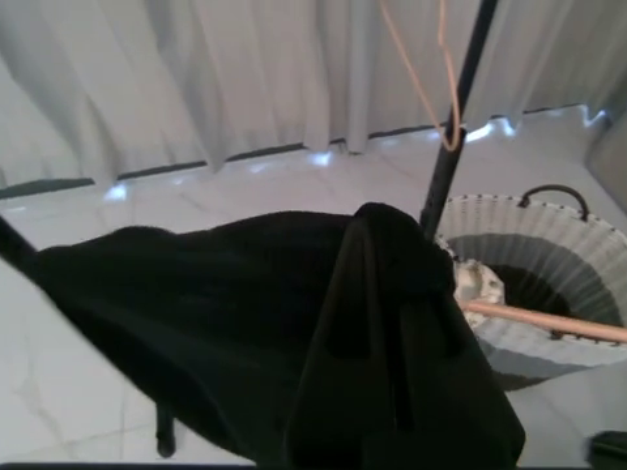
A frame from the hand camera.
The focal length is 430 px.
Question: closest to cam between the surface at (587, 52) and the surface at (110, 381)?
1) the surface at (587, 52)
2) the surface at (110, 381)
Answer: 2) the surface at (110, 381)

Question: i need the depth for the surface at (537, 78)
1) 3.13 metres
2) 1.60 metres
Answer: 2) 1.60 metres

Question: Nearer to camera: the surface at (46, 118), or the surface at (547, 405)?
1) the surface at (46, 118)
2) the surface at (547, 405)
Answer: 2) the surface at (547, 405)

